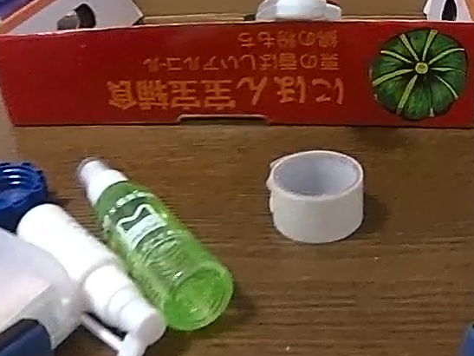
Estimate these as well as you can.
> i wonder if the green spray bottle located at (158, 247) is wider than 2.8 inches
no
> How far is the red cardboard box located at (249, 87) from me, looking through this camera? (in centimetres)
39.9 centimetres
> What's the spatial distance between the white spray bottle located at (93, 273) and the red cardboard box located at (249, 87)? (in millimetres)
181 millimetres
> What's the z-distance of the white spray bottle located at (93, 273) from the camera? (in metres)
0.259 metres
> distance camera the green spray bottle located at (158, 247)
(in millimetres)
262 millimetres
